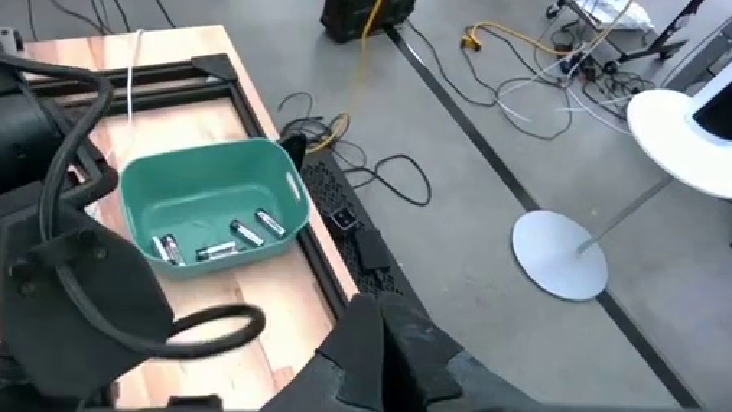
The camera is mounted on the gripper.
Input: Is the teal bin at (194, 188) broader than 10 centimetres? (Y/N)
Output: Y.
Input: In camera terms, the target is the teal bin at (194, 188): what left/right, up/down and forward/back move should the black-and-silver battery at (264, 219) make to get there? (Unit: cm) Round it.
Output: Left 9 centimetres; up 4 centimetres; back 1 centimetre.
